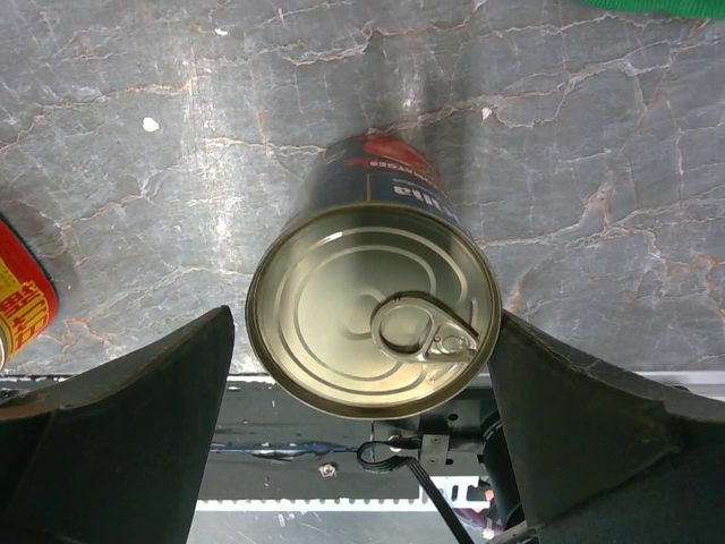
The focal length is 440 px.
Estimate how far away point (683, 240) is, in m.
0.232
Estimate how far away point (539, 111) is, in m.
0.204
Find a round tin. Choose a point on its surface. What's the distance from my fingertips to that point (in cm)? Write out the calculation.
Where the fingertips would meet: at (356, 323), depth ≈ 14.9 cm
Round tin: at (374, 240), depth ≈ 12.1 cm
Ahead = object depth − fingertip depth = 12.1 − 14.9 = -2.8 cm
Right of the fingertips ≈ 0.5 cm
Down from the fingertips ≈ -2.6 cm
Straight-line distance = √(ahead² + right² + down²) = √((-2.8)² + 0.5² + (-2.6)²) = 3.9 cm
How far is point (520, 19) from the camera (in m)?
0.187
